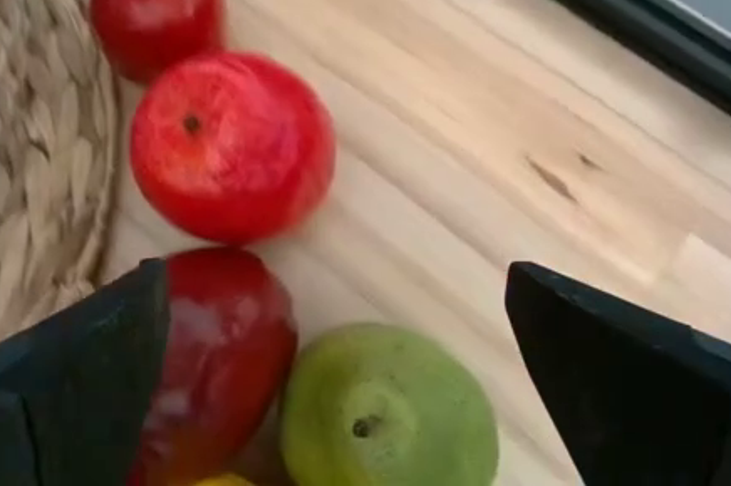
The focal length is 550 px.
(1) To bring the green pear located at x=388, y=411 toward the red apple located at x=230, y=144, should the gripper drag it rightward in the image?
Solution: No.
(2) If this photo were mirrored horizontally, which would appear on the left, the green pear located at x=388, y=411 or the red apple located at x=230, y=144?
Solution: The green pear.
